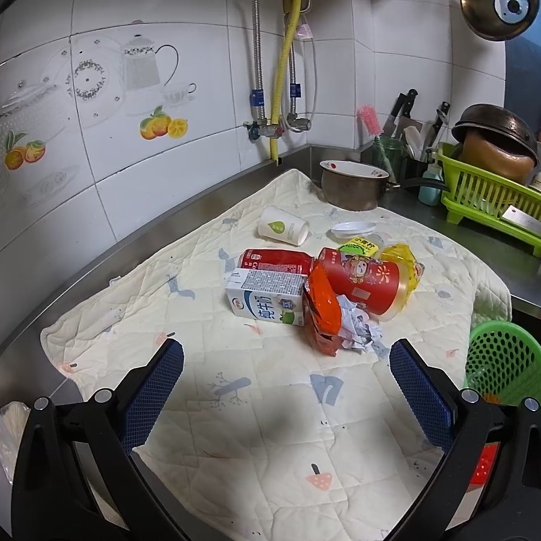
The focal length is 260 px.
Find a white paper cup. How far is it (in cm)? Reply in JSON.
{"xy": [278, 224], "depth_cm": 49.0}
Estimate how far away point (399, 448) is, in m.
0.214
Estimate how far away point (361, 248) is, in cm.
42.5
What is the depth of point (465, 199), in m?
0.534
